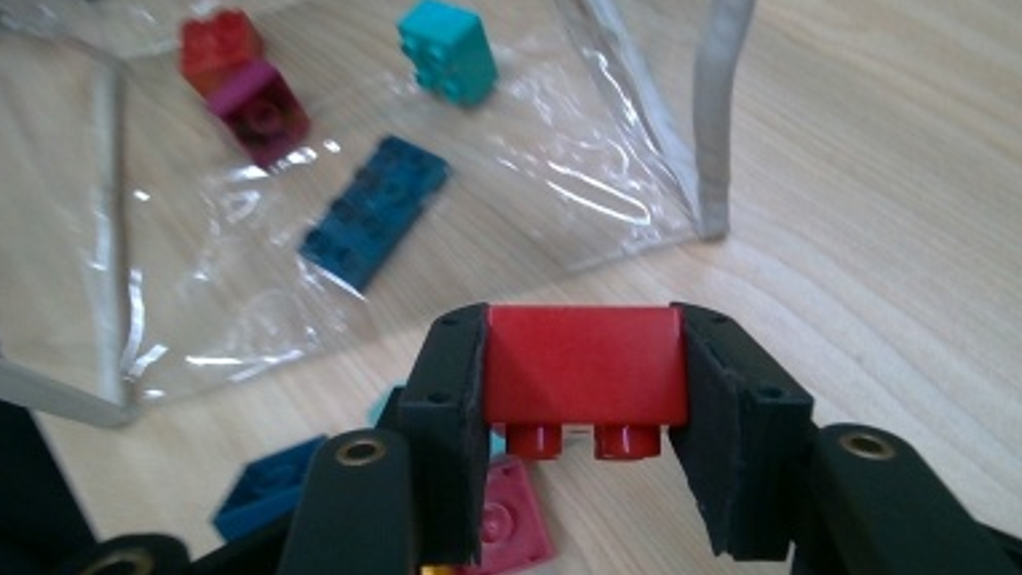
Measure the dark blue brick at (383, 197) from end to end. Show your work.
Real span ≈ 6.0 cm
Edges: (328, 271), (418, 151)
Span in pixels = √((418 - 328)² + (271 - 151)²) = 150 px
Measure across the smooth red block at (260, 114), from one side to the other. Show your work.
Real span ≈ 3.1 cm
Edges: (236, 136), (290, 88)
Span in pixels = √((290 - 236)² + (136 - 88)²) = 72 px
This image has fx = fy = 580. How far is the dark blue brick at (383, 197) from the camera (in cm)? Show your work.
Depth = focal length × real span / span in pixels = 580 × 6.0 / 150 = 23.2 cm
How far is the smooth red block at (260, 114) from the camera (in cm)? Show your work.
Depth = focal length × real span / span in pixels = 580 × 3.1 / 72 = 25.0 cm
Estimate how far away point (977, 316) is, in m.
0.19
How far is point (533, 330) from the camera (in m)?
0.10
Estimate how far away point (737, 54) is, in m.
0.13
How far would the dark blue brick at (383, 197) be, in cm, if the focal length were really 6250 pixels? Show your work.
Depth = focal length × real span / span in pixels = 6250 × 6.0 / 150 = 250.0 cm
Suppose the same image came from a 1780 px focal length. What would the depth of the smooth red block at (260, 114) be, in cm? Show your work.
Depth = focal length × real span / span in pixels = 1780 × 3.1 / 72 = 76.6 cm
